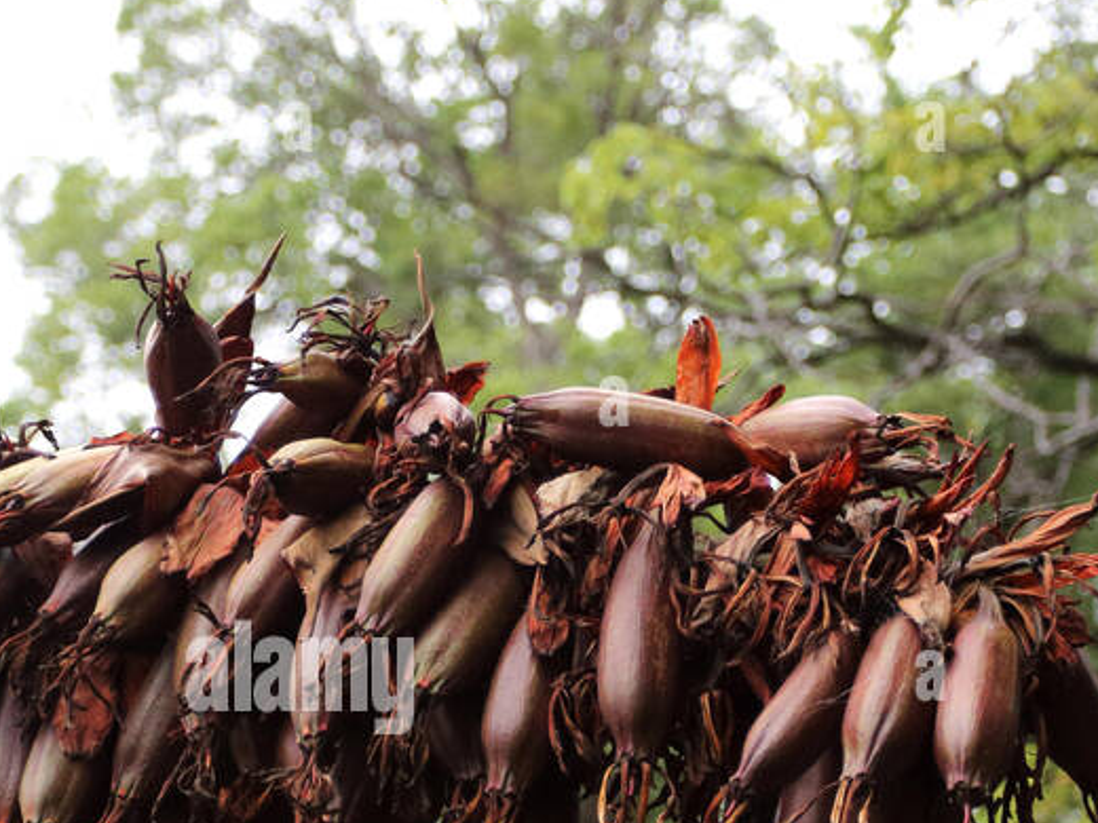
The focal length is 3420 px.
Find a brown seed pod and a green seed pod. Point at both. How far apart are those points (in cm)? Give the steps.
Brown seed pod: pixel (636, 678), depth ≈ 100.4 cm
Green seed pod: pixel (630, 431), depth ≈ 107.0 cm
Difference in the image plane ≈ 7.9 cm
Depth difference = 107.0 - 100.4 = 6.6 cm
Total distance = sqrt(difference in the image plane^2 + depth difference^2) = sqrt(7.9^2 + 6.6^2) = 10.3 cm
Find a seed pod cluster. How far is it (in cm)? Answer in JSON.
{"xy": [216, 737], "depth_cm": 106.7}
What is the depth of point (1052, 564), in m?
1.022
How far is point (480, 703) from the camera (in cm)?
105.2
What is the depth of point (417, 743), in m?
1.047
